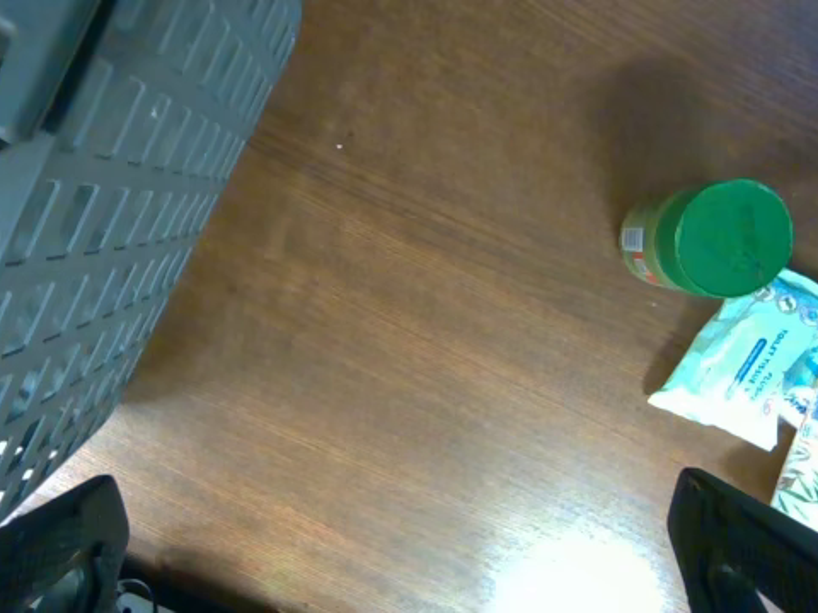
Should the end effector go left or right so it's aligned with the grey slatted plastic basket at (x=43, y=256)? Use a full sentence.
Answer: Relative to my fingers, the grey slatted plastic basket at (x=43, y=256) is on my left.
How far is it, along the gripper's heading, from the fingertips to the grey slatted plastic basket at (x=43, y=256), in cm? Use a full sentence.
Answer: Along where the gripper points, the separation between its tips and the grey slatted plastic basket at (x=43, y=256) is 8.8 cm.
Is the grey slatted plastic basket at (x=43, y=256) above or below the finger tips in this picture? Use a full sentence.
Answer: In the picture, the grey slatted plastic basket at (x=43, y=256) is above the finger tips.
